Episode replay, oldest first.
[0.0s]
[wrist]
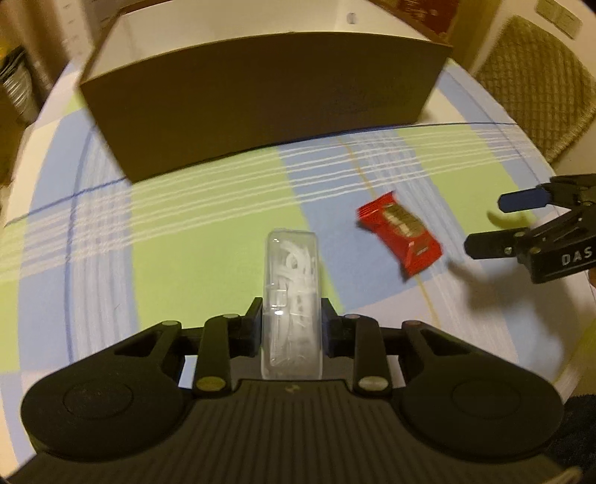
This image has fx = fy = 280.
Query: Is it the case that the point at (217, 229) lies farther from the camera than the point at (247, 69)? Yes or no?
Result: Yes.
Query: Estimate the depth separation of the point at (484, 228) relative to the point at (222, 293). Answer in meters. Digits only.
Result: 0.046
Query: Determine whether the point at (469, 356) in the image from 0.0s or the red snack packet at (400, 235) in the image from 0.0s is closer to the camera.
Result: point at (469, 356) in the image from 0.0s
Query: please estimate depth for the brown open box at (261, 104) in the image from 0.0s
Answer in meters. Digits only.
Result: 0.212
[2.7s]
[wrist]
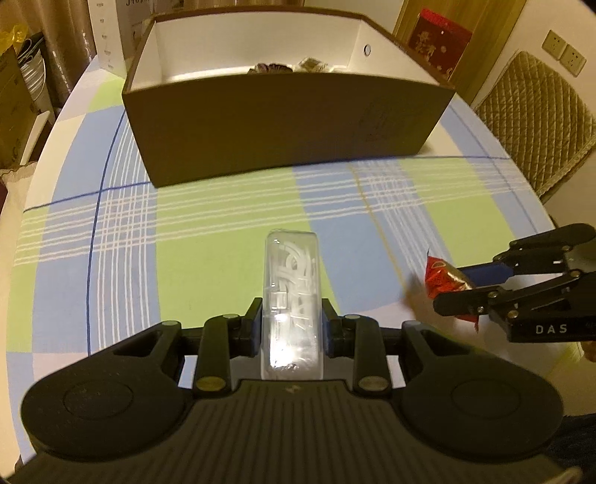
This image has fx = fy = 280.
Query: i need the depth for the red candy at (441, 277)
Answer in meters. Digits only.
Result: 0.178
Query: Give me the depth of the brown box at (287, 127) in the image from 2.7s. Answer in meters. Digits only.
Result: 0.248
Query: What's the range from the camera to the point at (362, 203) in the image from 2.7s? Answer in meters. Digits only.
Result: 0.291
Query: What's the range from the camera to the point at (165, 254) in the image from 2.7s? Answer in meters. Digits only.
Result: 0.230
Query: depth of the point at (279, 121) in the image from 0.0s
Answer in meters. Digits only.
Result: 0.236
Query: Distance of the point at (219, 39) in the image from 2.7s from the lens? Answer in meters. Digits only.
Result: 0.339
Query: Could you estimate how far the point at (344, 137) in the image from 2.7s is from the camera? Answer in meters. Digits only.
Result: 0.281
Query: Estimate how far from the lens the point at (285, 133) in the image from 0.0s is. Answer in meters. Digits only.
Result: 0.253
